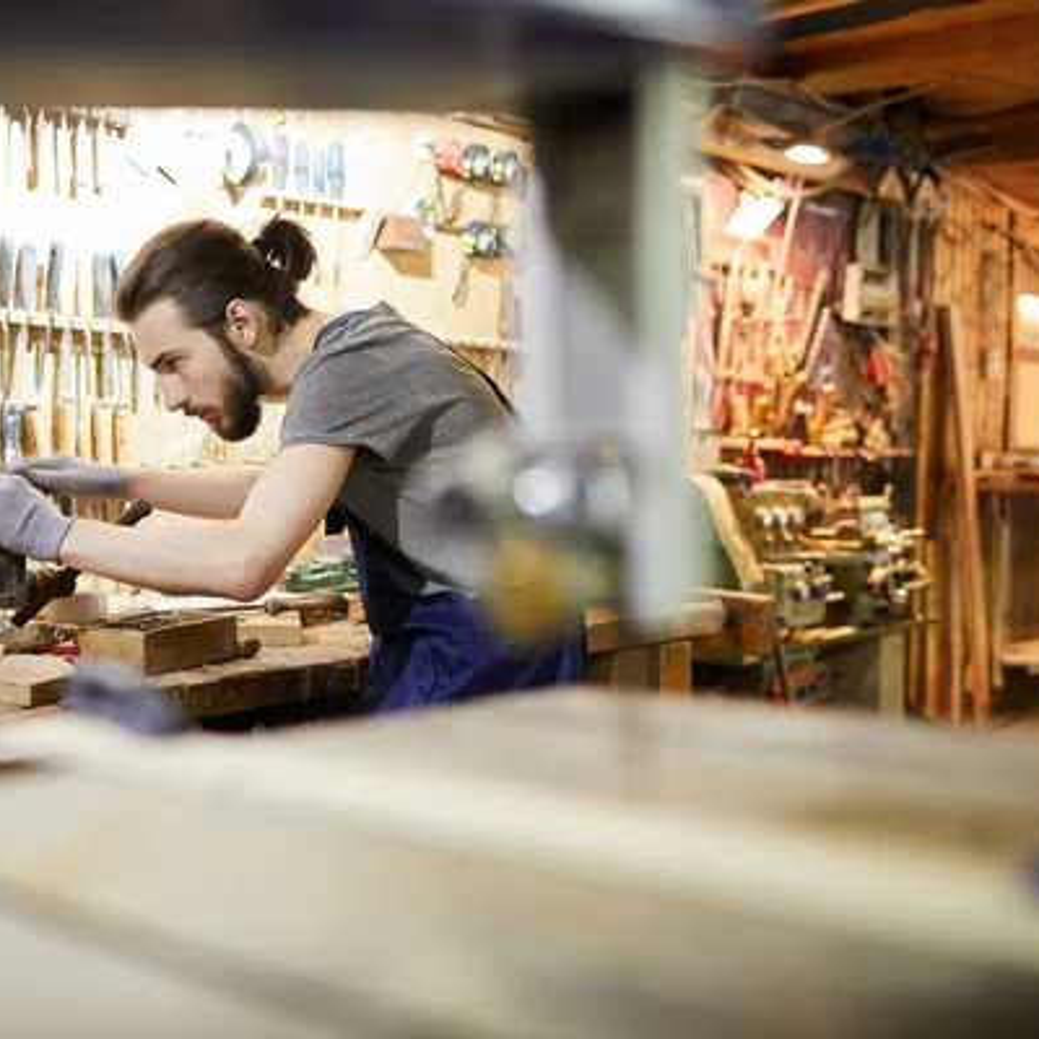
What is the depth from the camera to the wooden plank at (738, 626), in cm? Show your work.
Edges: (694, 638), (778, 638)
Real size across the view ≈ 22.5 cm
Size in pixels = 778 − 694 = 84 px
Focal length ≈ 1380 px
Depth = focal length × real size / size in pixels = 1380 × 22.5 / 84 = 369.6 cm
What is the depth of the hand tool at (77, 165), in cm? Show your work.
Edges: (79, 119), (80, 192)
Real size across the view ≈ 21.7 cm
Size in pixels = √((80 − 79)² + (192 − 119)²) = 73 px
Depth = focal length × real size / size in pixels = 1380 × 21.7 / 73 = 410.2 cm
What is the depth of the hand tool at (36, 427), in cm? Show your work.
Edges: (33, 404), (36, 456)
Real size across the view ≈ 14.9 cm
Size in pixels = √((36 − 33)² + (456 − 404)²) = 52 px
Depth = focal length × real size / size in pixels = 1380 × 14.9 / 52 = 395.4 cm
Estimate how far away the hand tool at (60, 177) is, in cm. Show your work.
Edges: (64, 113), (65, 196)
Real size across the view ≈ 24.6 cm
Size in pixels = √((65 − 64)² + (196 − 113)²) = 83 px
Depth = focal length × real size / size in pixels = 1380 × 24.6 / 83 = 409.0 cm
